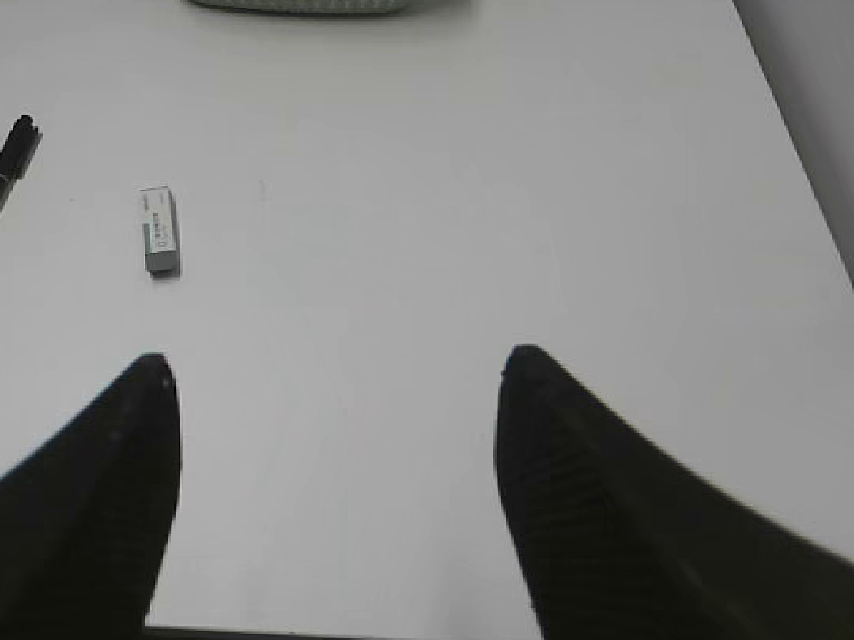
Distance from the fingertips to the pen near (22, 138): 39 cm.
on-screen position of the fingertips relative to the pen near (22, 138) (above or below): Below.
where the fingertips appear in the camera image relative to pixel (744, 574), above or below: Above.
